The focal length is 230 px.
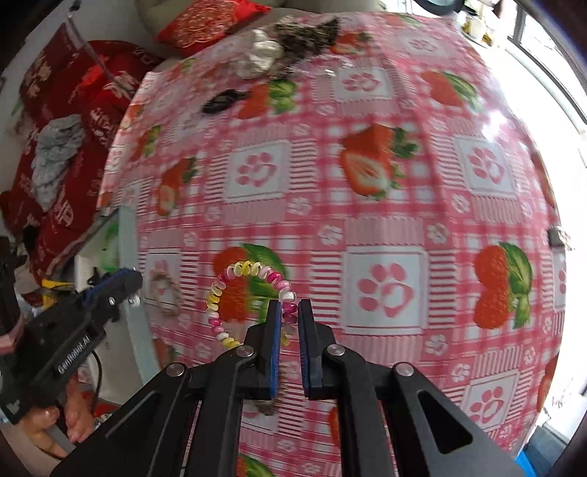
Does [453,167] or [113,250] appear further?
[113,250]

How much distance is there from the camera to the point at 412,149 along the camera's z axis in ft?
0.593

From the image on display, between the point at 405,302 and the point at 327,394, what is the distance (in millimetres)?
130

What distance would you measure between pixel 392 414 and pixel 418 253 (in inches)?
5.77

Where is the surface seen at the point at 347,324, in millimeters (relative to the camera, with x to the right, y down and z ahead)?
(49, 61, 175)

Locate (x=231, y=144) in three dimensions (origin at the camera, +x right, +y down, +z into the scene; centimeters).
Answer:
(-6.9, -13.1, 25.1)

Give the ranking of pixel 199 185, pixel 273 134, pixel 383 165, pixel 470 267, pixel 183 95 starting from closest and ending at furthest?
pixel 470 267, pixel 383 165, pixel 273 134, pixel 199 185, pixel 183 95

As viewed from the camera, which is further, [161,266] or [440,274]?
[161,266]

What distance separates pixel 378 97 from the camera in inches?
7.92

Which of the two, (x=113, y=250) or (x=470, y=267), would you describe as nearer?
(x=470, y=267)

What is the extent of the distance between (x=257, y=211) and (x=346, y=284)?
110 mm

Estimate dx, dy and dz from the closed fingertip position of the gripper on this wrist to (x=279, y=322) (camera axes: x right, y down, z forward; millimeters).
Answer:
(-5, -4, -30)

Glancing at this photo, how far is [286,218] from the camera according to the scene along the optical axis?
0.689ft

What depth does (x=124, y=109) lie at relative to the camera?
24.25 inches

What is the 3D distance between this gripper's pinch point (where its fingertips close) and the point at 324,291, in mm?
65

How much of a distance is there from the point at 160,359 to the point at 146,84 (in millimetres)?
643

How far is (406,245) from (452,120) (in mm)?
163

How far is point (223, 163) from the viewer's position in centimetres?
24.9

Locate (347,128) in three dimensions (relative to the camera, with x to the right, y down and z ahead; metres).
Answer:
(0.062, -0.128, 0.207)

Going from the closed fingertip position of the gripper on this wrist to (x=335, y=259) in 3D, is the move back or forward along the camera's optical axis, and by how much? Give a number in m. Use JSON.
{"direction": "forward", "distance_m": 0.060}

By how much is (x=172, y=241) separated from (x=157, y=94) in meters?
0.424

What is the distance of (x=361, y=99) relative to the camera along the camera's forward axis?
0.207 meters

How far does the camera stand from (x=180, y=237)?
0.249 metres

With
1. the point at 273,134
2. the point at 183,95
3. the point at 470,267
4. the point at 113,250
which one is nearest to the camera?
the point at 470,267

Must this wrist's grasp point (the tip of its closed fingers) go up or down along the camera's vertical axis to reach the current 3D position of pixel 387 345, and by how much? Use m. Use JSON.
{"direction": "down", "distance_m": 0.041}

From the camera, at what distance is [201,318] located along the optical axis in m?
0.221

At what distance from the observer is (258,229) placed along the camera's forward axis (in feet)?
0.712
